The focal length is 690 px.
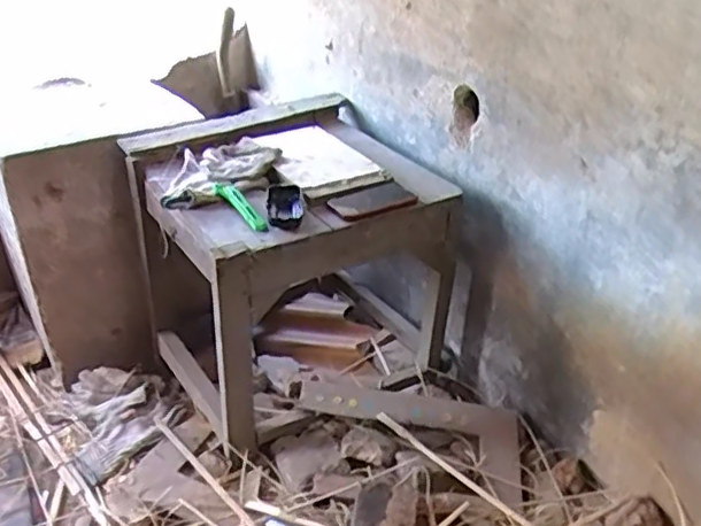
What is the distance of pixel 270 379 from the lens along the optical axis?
4.445 ft

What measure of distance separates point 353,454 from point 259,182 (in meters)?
0.474

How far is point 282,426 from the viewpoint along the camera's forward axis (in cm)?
119.2

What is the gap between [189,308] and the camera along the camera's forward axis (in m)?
1.355

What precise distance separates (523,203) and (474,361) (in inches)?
14.62

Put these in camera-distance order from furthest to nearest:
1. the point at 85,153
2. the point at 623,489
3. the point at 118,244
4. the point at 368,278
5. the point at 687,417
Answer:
the point at 368,278 > the point at 118,244 > the point at 85,153 > the point at 623,489 > the point at 687,417

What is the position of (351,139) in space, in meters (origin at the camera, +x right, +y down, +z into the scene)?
(0.001, -0.232, 1.303)

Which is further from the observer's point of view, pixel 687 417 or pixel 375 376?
pixel 375 376

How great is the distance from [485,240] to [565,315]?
7.48 inches

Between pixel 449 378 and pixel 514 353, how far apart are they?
0.567 feet

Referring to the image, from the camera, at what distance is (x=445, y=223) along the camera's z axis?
114.2cm

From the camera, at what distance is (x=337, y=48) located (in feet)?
4.538

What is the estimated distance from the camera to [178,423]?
122.1 cm

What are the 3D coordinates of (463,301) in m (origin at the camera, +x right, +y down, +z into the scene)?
(0.208, 0.071, 1.278)

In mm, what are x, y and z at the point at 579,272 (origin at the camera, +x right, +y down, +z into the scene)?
(344, 15, 1043)

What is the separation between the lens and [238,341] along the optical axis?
3.467ft

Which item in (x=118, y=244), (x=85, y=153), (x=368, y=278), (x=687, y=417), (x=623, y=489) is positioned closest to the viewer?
(x=687, y=417)

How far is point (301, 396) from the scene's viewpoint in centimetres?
125.2

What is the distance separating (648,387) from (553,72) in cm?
46.9

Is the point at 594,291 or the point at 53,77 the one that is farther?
the point at 53,77

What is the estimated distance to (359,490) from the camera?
1072mm

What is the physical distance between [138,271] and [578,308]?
815 mm

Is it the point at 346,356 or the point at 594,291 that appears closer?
the point at 594,291
